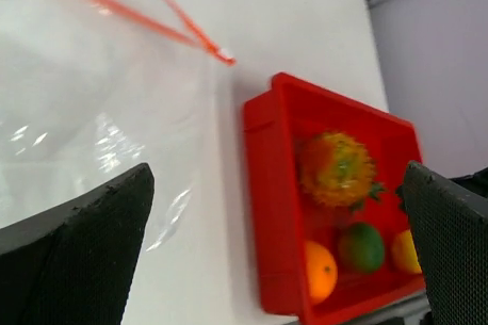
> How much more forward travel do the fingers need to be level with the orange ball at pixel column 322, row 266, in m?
0.085 m or so.
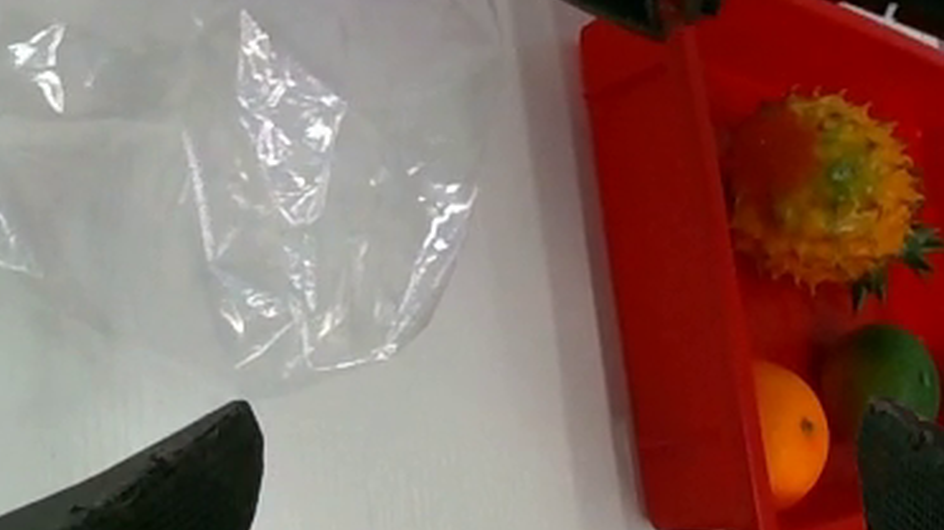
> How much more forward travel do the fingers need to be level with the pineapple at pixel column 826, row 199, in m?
0.266 m or so.
